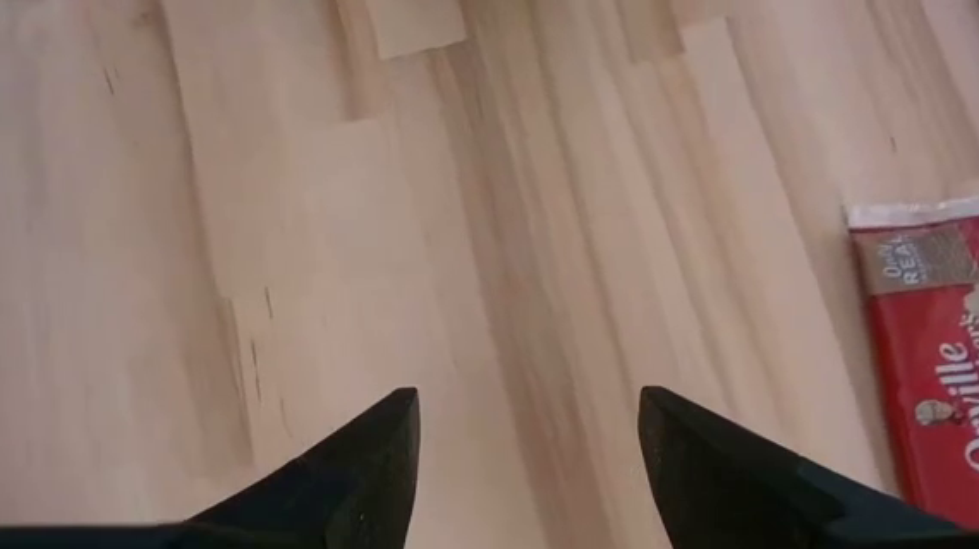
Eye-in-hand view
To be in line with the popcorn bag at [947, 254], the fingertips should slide 184 mm to the right.
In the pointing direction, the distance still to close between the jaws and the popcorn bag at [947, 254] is 131 mm.
